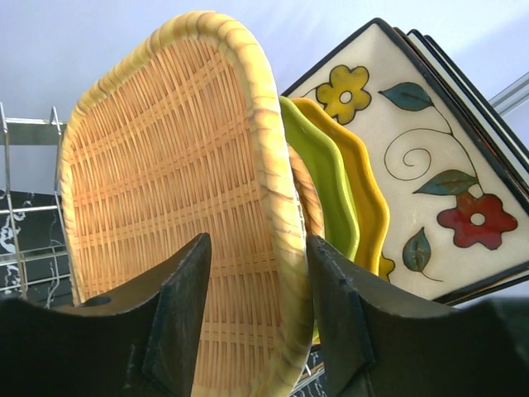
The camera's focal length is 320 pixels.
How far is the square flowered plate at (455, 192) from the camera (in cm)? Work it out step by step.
Real size ~ 21.3 cm
Opposite edges: (348, 39), (489, 286)
Apparent size = sqrt((489 - 348)**2 + (286 - 39)**2) = 284 px
Depth = focal length * real size / apparent size = 320 * 21.3 / 284 = 24.0 cm
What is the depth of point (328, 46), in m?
0.439
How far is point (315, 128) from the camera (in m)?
0.193
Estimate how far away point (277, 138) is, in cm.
12.8
